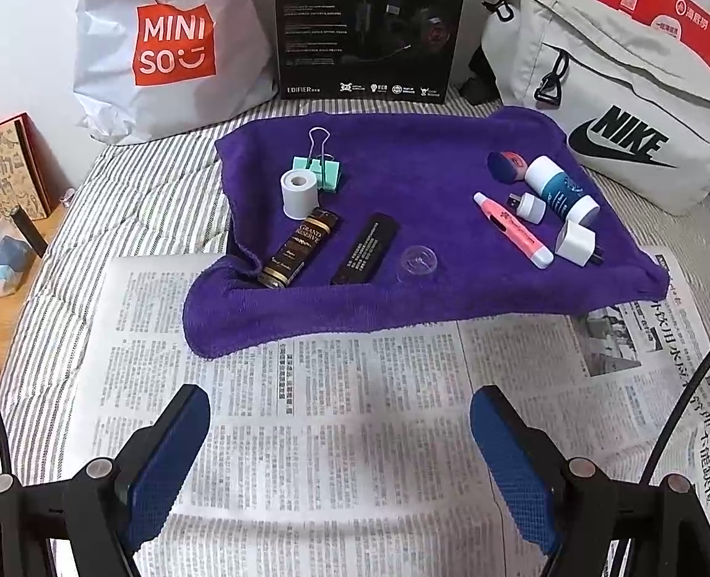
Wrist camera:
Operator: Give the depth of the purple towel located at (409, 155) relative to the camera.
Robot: 36.0 centimetres
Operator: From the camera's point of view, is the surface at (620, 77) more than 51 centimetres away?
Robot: nope
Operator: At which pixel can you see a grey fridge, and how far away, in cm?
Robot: not visible
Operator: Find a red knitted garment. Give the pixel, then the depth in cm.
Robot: not in this picture
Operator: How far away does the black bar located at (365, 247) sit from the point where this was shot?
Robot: 27.3 centimetres
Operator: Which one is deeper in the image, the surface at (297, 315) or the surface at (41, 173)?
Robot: the surface at (41, 173)
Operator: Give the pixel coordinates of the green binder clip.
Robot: (319, 164)
